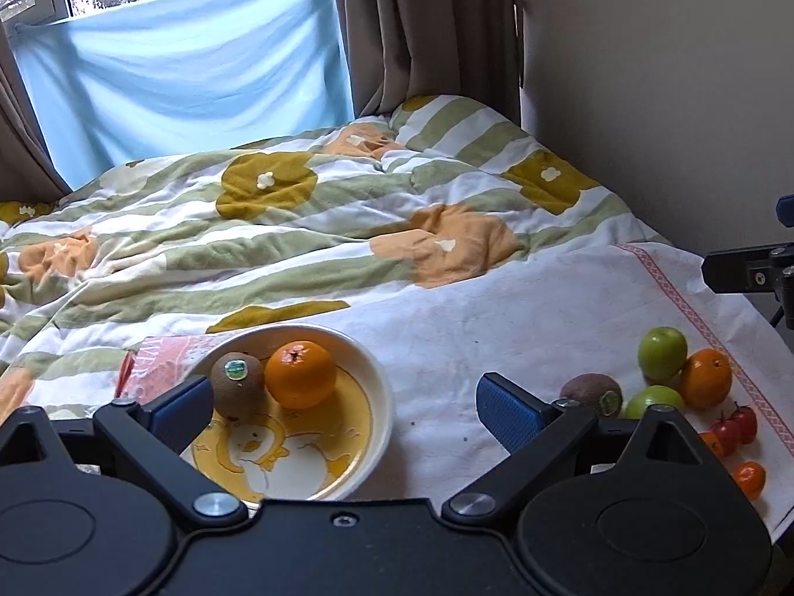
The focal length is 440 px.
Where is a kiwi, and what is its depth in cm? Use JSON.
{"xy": [596, 391], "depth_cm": 30.7}
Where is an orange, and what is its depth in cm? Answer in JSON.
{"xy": [301, 370], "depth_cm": 35.4}
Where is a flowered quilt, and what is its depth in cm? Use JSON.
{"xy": [437, 193], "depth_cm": 94.6}
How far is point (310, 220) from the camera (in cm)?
93.5
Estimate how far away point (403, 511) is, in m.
0.063
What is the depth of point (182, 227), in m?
0.974
